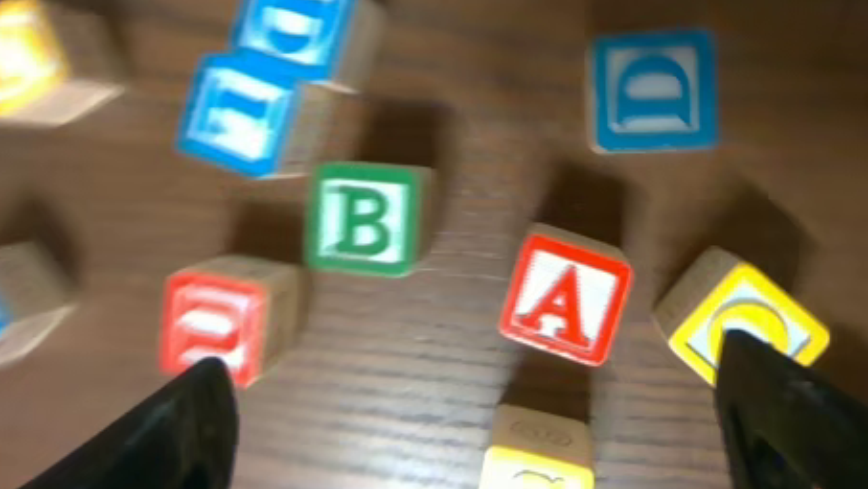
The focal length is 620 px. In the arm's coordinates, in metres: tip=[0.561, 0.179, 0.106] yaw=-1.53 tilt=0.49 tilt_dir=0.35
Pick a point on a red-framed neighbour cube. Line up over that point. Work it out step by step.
Red-framed neighbour cube: at (570, 284)
Spot straight below the gripper: (501, 312)
Offset right in the picture ≈ 0.018 m
Offset up in the picture ≈ 0.008 m
Picture right, in the arm's axes = (cos(yaw), sin(yaw)) = (cos(-1.53), sin(-1.53)) = (0.041, -0.999)
Picture up, in the arm's axes = (-sin(yaw), cos(yaw)) = (0.999, 0.041)
Move = offset right × picture right + offset up × picture up = 0.018 × (0.041, -0.999) + 0.008 × (0.999, 0.041) = (0.009, -0.018) m
Target = tip + move = (0.561, 0.179) + (0.009, -0.018) = (0.570, 0.161) m
Length of the move = √(0.009² + (-0.018)²) = 0.02012 m
Lined up to begin with (within 0.02 m)? 0.02012 ≥ 0.02, so no
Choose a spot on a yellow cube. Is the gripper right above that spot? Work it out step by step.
Yellow cube: at (29, 58)
Spot straight below the gripper: (501, 312)
Offset right in the picture ≈ -0.145 m
Offset up in the picture ≈ 0.074 m
Picture right, in the arm's axes = (cos(yaw), sin(yaw)) = (cos(-1.53), sin(-1.53)) = (0.041, -0.999)
Picture up, in the arm's axes = (-sin(yaw), cos(yaw)) = (0.999, 0.041)
Move = offset right × picture right + offset up × picture up = -0.145 × (0.041, -0.999) + 0.074 × (0.999, 0.041) = (0.068, 0.148) m
Target = tip + move = (0.561, 0.179) + (0.068, 0.148) = (0.629, 0.327) m
Length of the move = √(0.068² + 0.148²) = 0.163 m
Lined up (within 0.02 m)? 0.163 ≥ 0.02, so no
